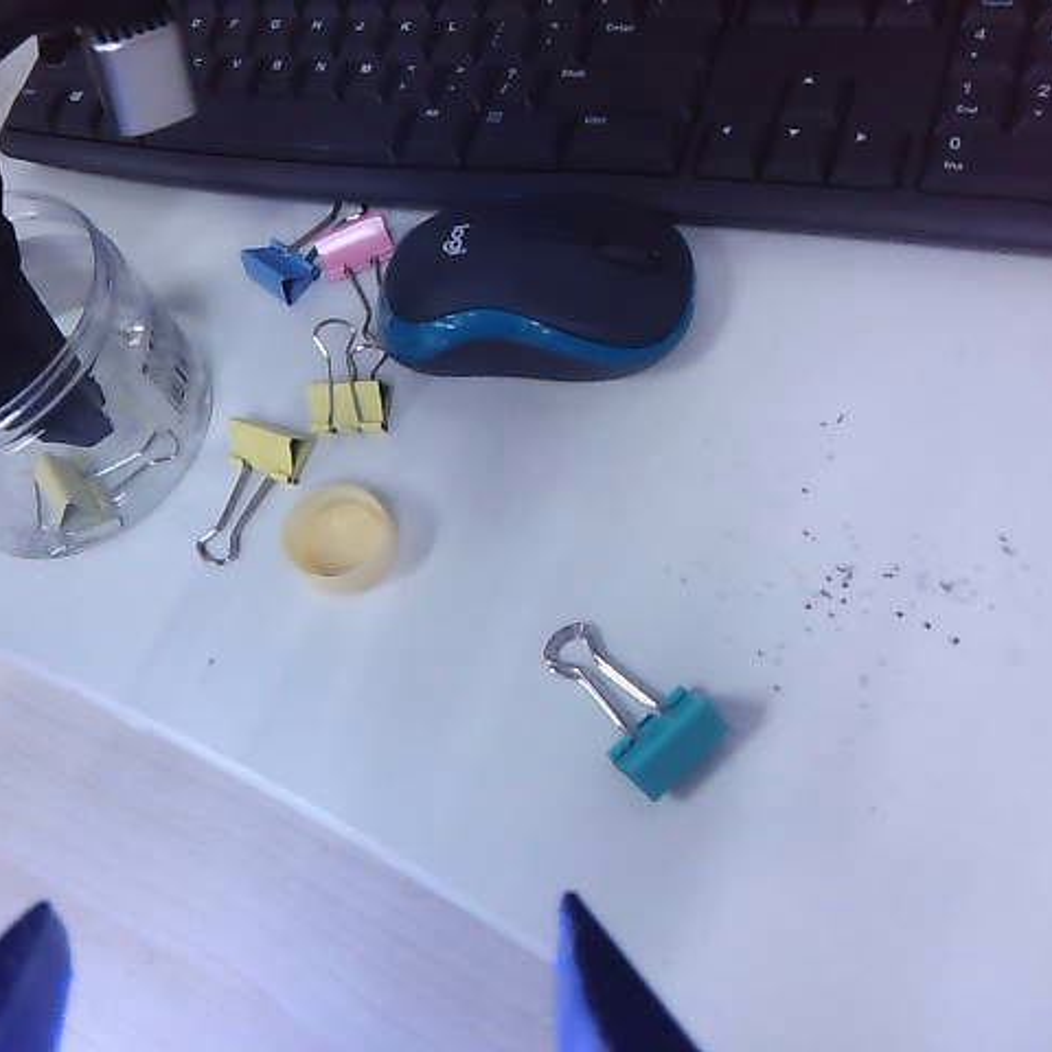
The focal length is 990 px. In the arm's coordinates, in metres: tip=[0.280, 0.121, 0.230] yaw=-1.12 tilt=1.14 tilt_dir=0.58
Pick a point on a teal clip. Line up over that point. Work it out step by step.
Teal clip: pixel (658, 746)
Going straight down, the gripper lands: below the image
Error right in the image ≈ 0.029 m
Error up in the image ≈ 0.064 m
Image right, in the arm's axes = (cos(yaw), sin(yaw)) = (cos(-1.12), sin(-1.12)) = (0.436, -0.900)
Image up, in the arm's axes = (-sin(yaw), cos(yaw)) = (0.900, 0.436)
Move = error right × image right + error up × image up = 0.029 × (0.436, -0.900) + 0.064 × (0.900, 0.436) = (0.070, 0.002) m
Target = tip + move = (0.280, 0.121) + (0.070, 0.002) = (0.350, 0.123) m
Distance to move = √(0.070² + 0.002²) = 0.070 m
Lined up to begin with (within 0.02 m)? 0.070 ≥ 0.02, so no
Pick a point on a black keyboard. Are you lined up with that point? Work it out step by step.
Black keyboard: pixel (884, 119)
Going straight down, the gripper lands: below the image
Error right in the image ≈ 0.113 m
Error up in the image ≈ 0.240 m
Image right, in the arm's axes = (cos(yaw), sin(yaw)) = (cos(-1.12), sin(-1.12)) = (0.436, -0.900)
Image up, in the arm's axes = (-sin(yaw), cos(yaw)) = (0.900, 0.436)
Move = error right × image right + error up × image up = 0.113 × (0.436, -0.900) + 0.240 × (0.900, 0.436) = (0.265, 0.003) m
Target = tip + move = (0.280, 0.121) + (0.265, 0.003) = (0.545, 0.124) m
Distance to move = √(0.265² + 0.003²) = 0.265 m
Lined up (within 0.02 m)? 0.265 ≥ 0.02, so no
